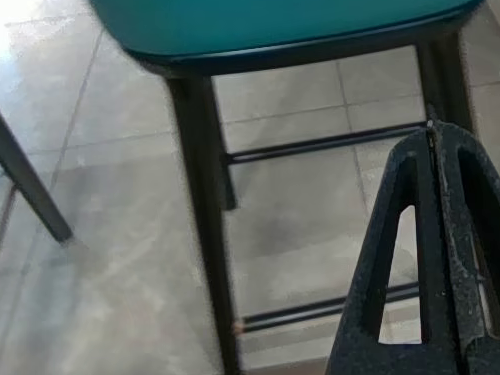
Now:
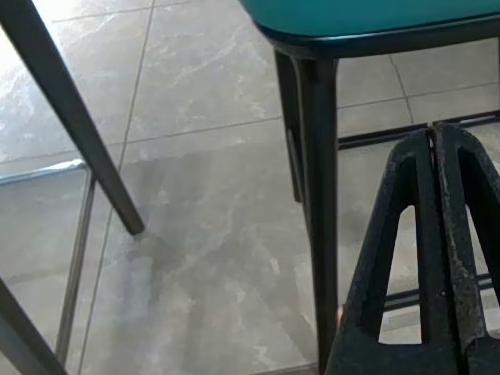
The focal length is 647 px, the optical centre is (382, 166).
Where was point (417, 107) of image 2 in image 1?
[356, 115]
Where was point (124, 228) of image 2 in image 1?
[50, 235]
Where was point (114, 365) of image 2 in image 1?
[26, 374]
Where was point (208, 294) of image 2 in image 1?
[127, 303]
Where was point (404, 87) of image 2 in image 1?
[345, 95]
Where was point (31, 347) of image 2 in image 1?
out of view
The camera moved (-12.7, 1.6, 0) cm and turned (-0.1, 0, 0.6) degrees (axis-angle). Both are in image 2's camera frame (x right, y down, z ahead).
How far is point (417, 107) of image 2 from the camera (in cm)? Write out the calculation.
Match in image 1: (356, 115)
Lens distortion: small
Without the rotation = (356, 115) rotated by (0.1, 0, -0.6) degrees = (355, 114)
Shift in x = 355 - 417 = -62 px
Pixels from centre = 355 - 382 = -27 px
Depth = (focal length * move right - pixels from centre * move ahead) / shift = (647 * (-12.7) - (-27) * 0) / (-62) = (-8216.9 - 0) / (-62) = -8216.9 / (-62) = 132.5 cm
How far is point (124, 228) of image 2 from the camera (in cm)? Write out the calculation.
Match in image 1: (50, 235)
Lens distortion: small
Without the rotation = (50, 235) rotated by (0.1, 0, -0.6) degrees = (51, 237)
Shift in x = 51 - 124 = -73 px
Pixels from centre = 51 - 382 = -331 px
Depth = (focal length * move right - pixels from centre * move ahead) / shift = (647 * (-12.7) - (-331) * 0) / (-73) = (-8216.9 - 0) / (-73) = -8216.9 / (-73) = 112.6 cm
